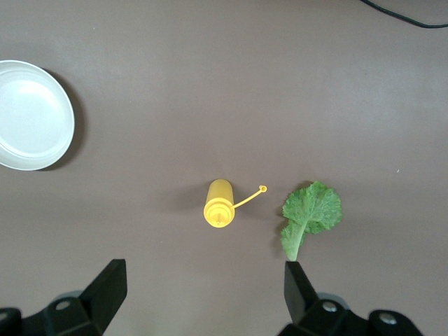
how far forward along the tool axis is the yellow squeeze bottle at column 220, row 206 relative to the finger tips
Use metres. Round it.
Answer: approx. 0.24 metres
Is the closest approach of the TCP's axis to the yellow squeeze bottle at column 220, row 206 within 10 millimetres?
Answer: nope
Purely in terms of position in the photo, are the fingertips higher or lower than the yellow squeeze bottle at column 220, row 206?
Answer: lower
